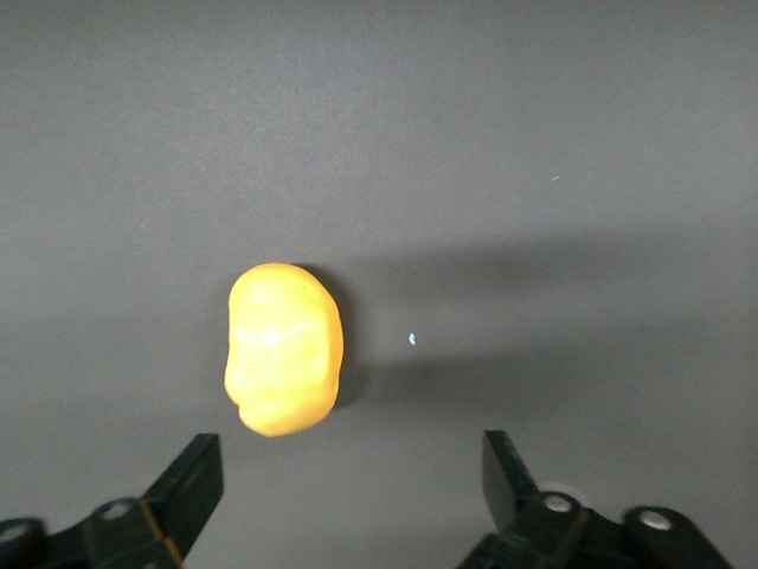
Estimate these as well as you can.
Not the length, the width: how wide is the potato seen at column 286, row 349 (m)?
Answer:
0.061
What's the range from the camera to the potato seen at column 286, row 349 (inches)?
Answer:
9.3
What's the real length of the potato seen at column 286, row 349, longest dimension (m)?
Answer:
0.093
